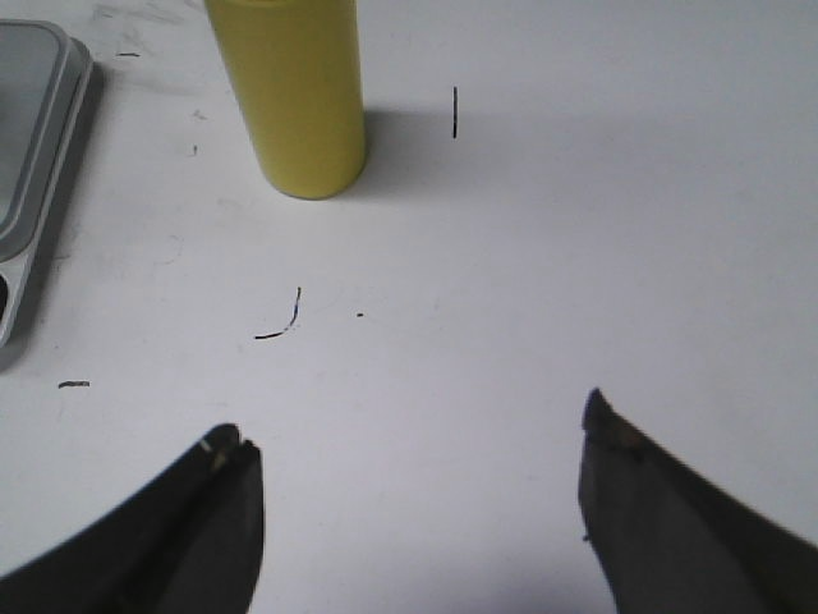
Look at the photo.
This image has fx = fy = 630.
- Please report the distance between the fingertips and the yellow squeeze bottle at pixel (288, 50). Don't use digits.
- Two hundred one millimetres
- How far must I translate sideways so my jaws align with the scale at pixel (46, 64)? Don't use digits.
- Two hundred four millimetres left
- What is the remaining forward travel for the fingers to reach the scale at pixel (46, 64)? Don't use digits.
- Two hundred seventy-four millimetres
- How far above or below the gripper's pointing line does the scale at pixel (46, 64) sit in the in-hand camera? Don't use digits.
- Sixty-five millimetres up
